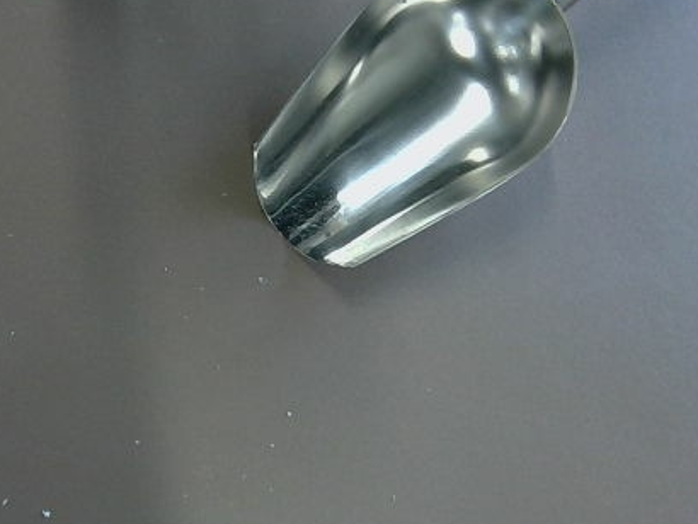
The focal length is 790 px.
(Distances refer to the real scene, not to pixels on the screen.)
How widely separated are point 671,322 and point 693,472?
0.070 meters

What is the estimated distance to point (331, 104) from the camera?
34.6 centimetres

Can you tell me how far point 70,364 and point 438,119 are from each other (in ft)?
0.648

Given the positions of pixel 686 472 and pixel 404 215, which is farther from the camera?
pixel 686 472

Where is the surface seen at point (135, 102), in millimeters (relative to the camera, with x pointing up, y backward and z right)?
(74, -363, -99)

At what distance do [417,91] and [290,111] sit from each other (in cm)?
5.6

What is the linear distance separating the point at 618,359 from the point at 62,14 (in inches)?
12.01

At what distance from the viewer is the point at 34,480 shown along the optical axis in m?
0.342

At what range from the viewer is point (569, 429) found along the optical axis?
0.371 meters

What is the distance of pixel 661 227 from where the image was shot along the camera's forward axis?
0.384m

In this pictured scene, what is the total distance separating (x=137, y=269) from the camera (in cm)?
35.6

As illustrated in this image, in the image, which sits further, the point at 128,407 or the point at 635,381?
the point at 635,381

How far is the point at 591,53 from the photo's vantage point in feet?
1.273

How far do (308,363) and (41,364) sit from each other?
0.122m

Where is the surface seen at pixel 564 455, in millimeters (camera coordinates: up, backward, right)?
(-90, -369, 100)

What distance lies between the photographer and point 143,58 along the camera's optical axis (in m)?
0.365

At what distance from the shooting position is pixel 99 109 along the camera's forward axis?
1.184 feet

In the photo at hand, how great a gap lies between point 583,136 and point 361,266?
122 millimetres

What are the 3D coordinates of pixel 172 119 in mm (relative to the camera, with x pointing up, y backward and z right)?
(66, -364, -82)

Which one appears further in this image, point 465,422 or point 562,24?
point 465,422

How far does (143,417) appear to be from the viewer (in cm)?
35.0
